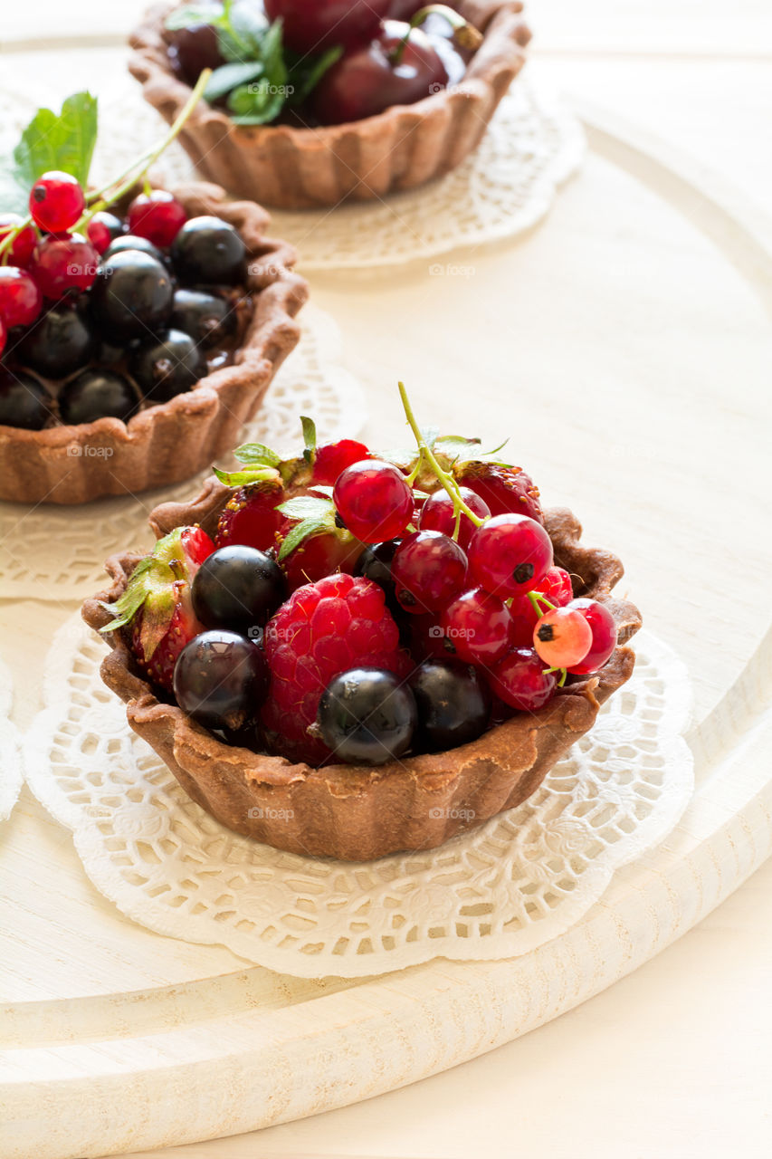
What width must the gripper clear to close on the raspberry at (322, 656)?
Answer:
2.2 cm
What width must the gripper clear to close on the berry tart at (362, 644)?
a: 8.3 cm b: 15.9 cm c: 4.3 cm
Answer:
a
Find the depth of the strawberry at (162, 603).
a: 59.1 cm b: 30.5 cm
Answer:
b
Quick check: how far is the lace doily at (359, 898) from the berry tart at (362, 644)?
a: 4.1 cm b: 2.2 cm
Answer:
a
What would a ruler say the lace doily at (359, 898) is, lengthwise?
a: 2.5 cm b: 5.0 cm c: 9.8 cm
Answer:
c
